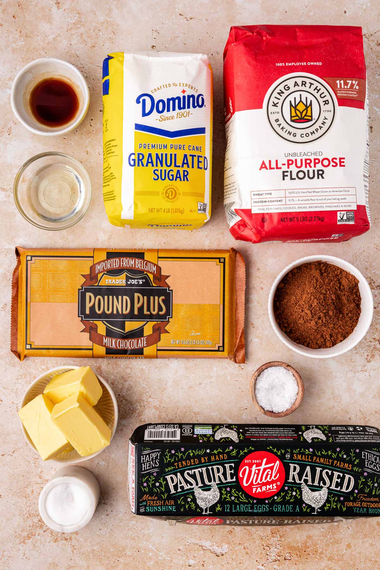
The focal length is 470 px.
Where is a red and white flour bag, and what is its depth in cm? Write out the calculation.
Location: (295, 133)
Edges: (292, 25), (299, 241)
Size in the image = √((299 - 292)² + (241 - 25)²) = 216 px
Actual size ≈ 20.4 cm
Distance = focal length × actual size / size in the image = 470 × 20.4 / 216 = 44.4 cm
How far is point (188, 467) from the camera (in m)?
0.44
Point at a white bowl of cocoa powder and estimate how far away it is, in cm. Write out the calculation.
Location: (320, 305)
Edges: (269, 297), (372, 313)
Size in the image = √((372 - 269)² + (313 - 297)²) = 104 px
Actual size ≈ 10.7 cm
Distance = focal length × actual size / size in the image = 470 × 10.7 / 104 = 48.4 cm
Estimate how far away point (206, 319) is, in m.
0.50
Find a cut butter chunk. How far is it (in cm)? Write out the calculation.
Location: (81, 424)
Edges: (62, 402), (101, 448)
Size in the image = √((101 - 62)² + (448 - 402)²) = 60 px
Actual size ≈ 5.8 cm
Distance = focal length × actual size / size in the image = 470 × 5.8 / 60 = 45.4 cm
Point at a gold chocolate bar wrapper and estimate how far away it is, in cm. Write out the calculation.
Location: (129, 304)
Edges: (12, 302), (243, 305)
Size in the image = √((243 - 12)² + (305 - 302)²) = 231 px
Actual size ≈ 24.7 cm
Distance = focal length × actual size / size in the image = 470 × 24.7 / 231 = 50.3 cm
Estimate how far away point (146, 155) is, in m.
0.45
